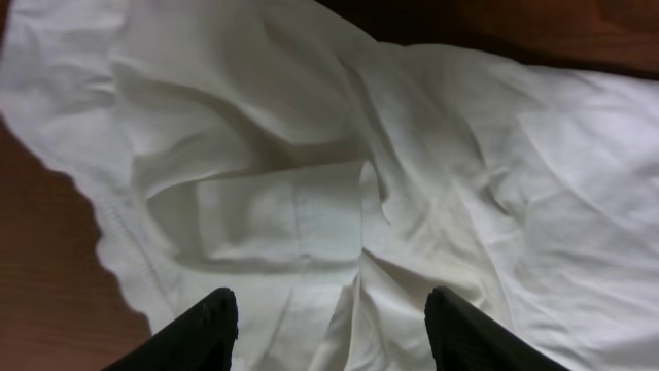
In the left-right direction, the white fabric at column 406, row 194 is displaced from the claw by 29 millimetres to the right.
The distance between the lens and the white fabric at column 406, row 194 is 130 millimetres.
